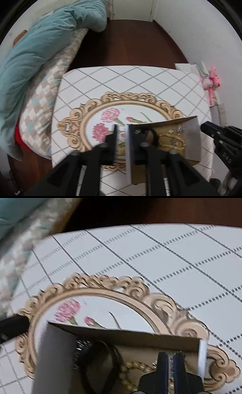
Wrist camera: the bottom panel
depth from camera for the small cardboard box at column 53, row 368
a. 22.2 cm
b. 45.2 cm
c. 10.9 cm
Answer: a. 22.2 cm
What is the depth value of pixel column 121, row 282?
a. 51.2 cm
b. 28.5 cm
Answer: b. 28.5 cm
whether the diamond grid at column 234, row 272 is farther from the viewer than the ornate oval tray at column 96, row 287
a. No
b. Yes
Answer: a. No
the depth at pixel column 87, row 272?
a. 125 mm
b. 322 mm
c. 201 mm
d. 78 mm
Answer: b. 322 mm
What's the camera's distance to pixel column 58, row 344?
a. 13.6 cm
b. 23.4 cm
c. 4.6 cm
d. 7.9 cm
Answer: b. 23.4 cm
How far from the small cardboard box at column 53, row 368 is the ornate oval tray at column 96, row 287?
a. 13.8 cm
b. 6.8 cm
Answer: a. 13.8 cm
